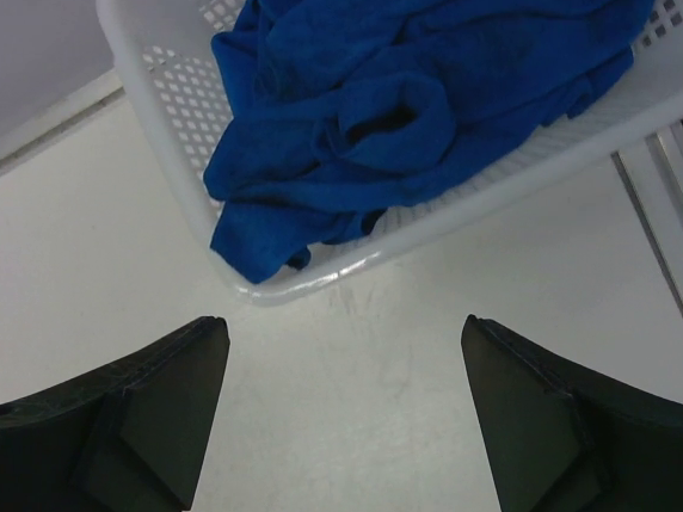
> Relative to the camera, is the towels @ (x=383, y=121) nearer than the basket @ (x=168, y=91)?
yes
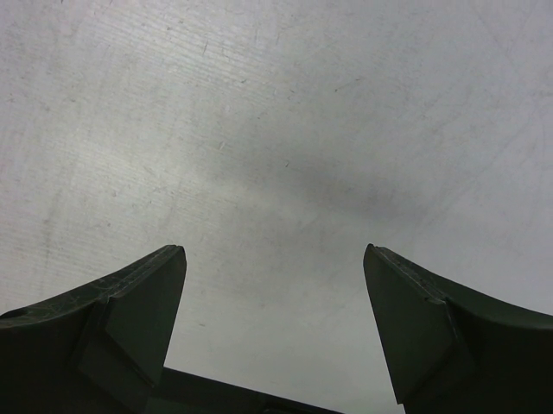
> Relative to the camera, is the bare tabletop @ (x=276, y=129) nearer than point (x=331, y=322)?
yes
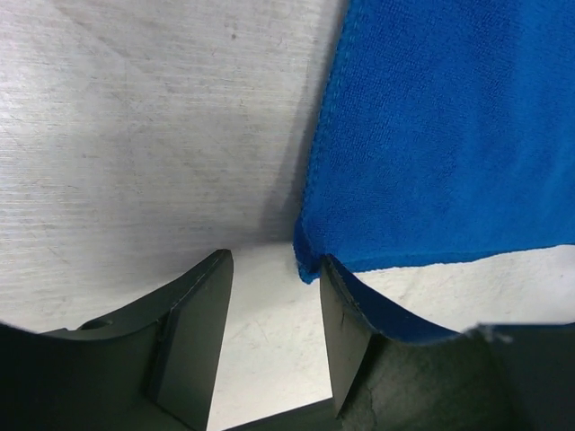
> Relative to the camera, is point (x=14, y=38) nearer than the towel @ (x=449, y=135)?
yes
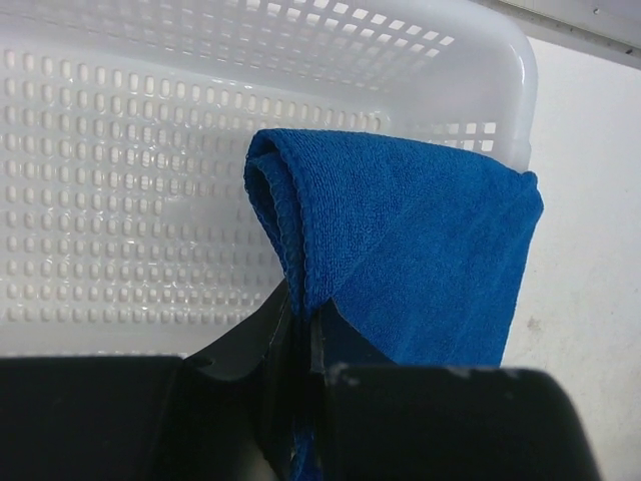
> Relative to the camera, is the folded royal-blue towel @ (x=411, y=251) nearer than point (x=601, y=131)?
yes
